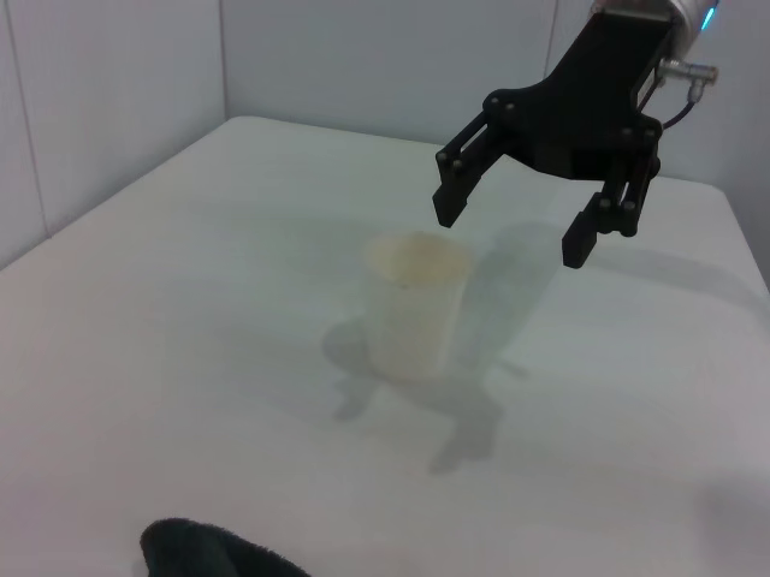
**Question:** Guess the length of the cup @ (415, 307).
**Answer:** ~99 mm

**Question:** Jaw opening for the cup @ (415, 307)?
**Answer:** ~61 mm

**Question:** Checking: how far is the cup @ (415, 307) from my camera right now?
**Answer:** ~443 mm

